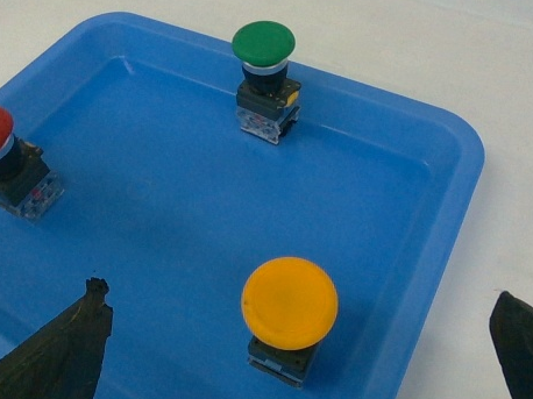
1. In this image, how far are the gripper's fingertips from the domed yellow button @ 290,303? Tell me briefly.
roughly 8.4 cm
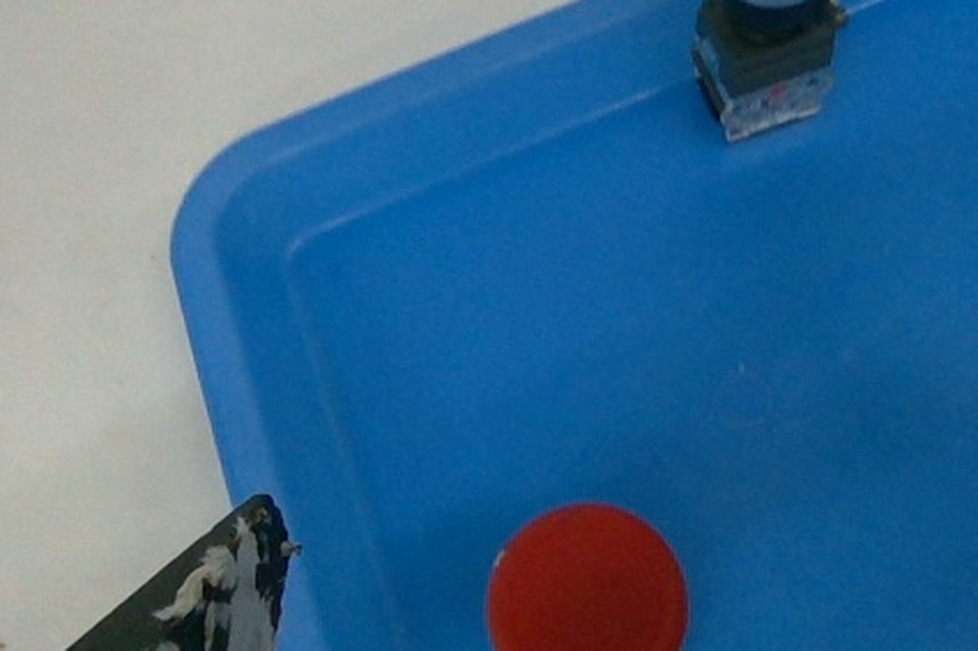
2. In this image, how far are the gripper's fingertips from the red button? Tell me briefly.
roughly 8.1 cm
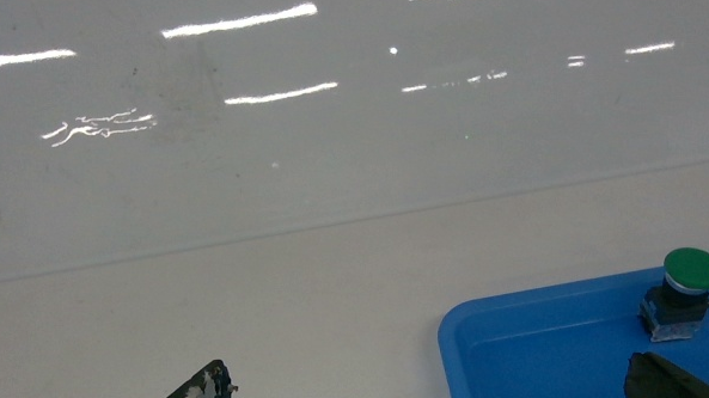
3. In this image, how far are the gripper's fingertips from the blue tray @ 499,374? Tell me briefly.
roughly 29.3 cm
